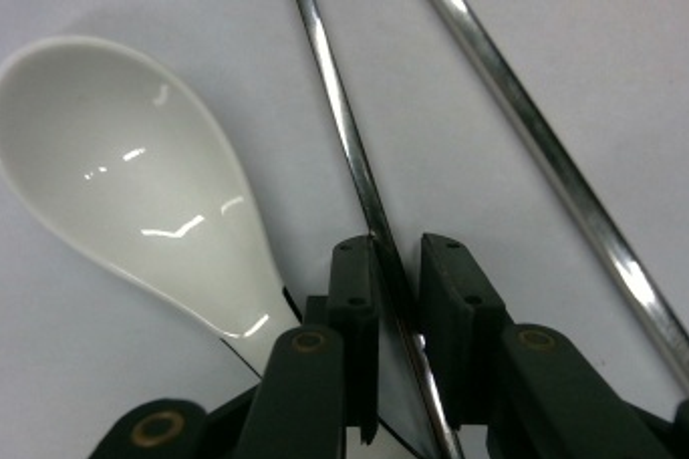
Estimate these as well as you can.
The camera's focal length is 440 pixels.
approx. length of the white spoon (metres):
0.065
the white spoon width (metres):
0.038
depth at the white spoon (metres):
0.088
